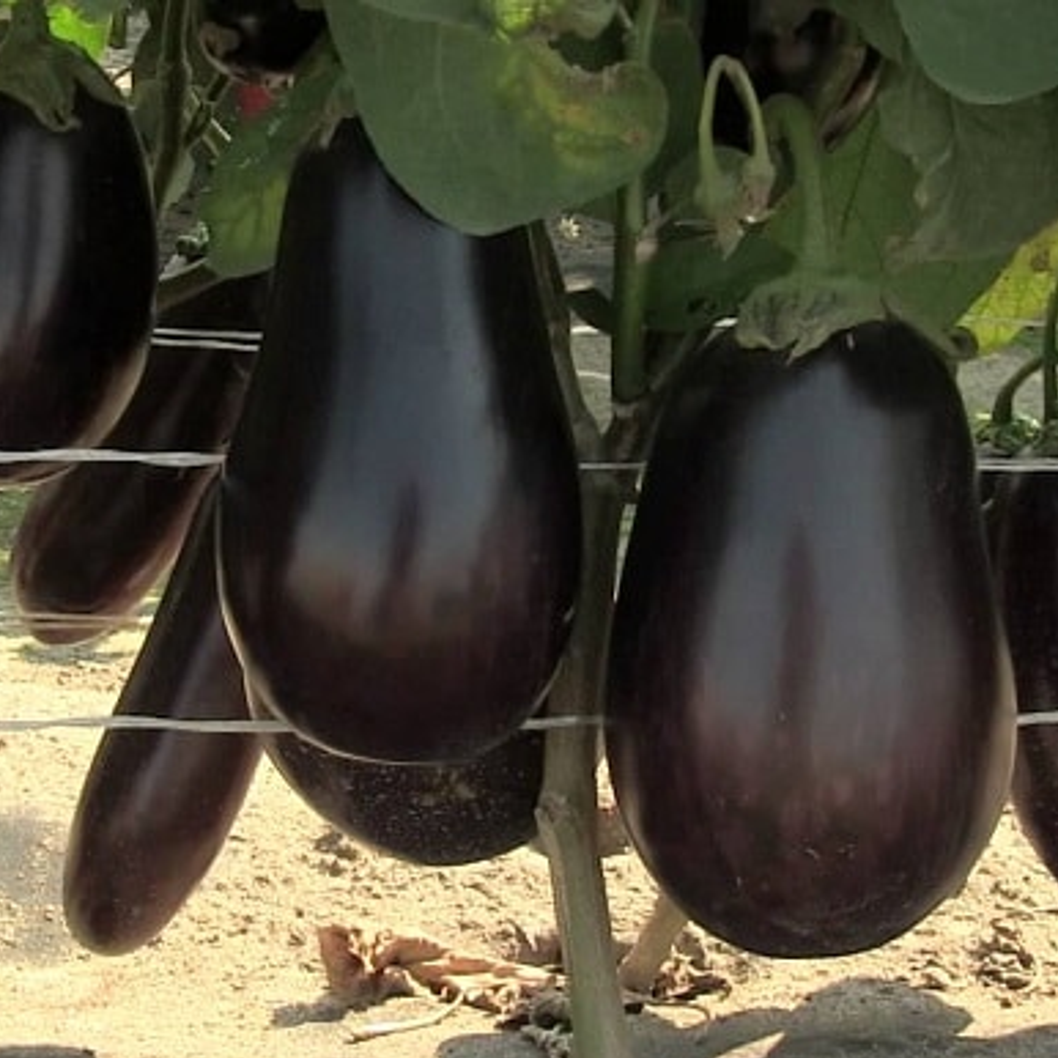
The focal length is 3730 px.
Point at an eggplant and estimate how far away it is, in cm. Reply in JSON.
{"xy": [398, 478], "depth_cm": 98.0}
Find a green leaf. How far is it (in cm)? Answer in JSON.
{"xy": [993, 163], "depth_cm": 101.2}
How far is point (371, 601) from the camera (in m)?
0.98
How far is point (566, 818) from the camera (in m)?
1.05
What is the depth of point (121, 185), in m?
1.17
